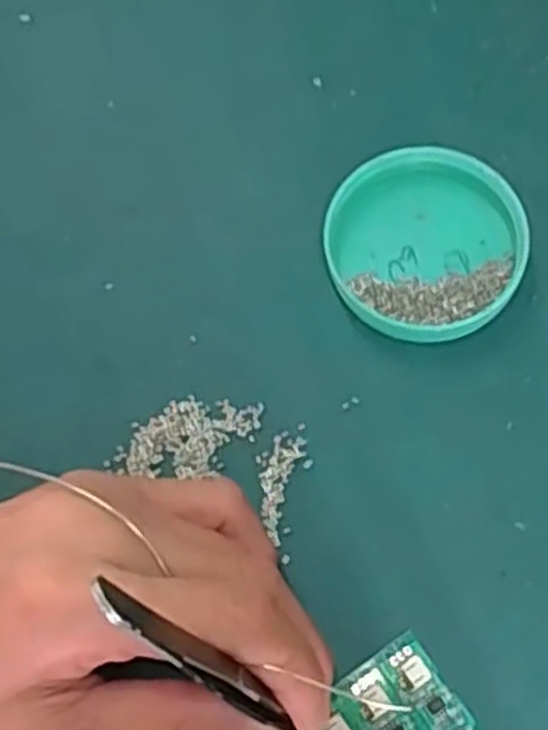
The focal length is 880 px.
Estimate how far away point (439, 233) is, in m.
0.291
